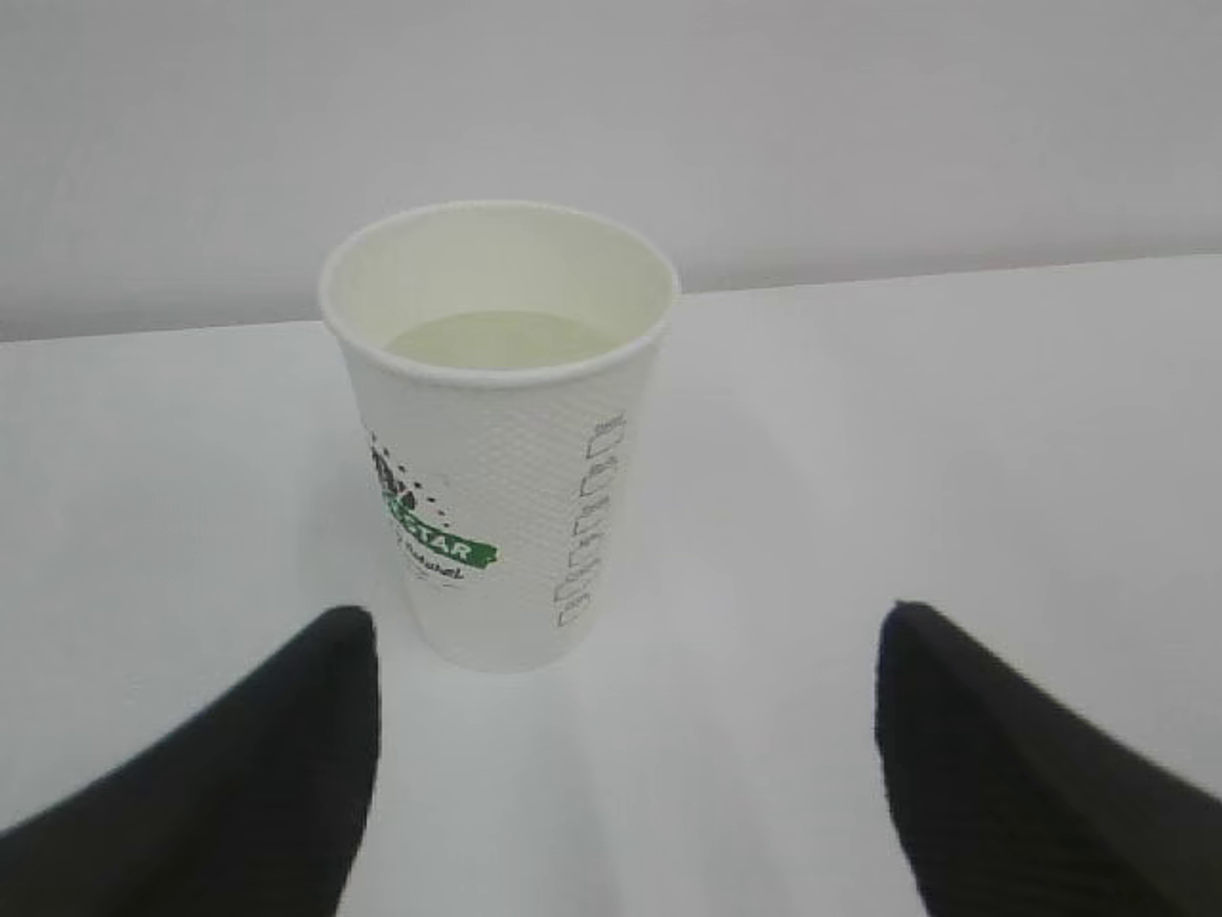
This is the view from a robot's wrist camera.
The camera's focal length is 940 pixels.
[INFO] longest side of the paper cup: 122 millimeters
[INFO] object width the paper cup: 68 millimeters
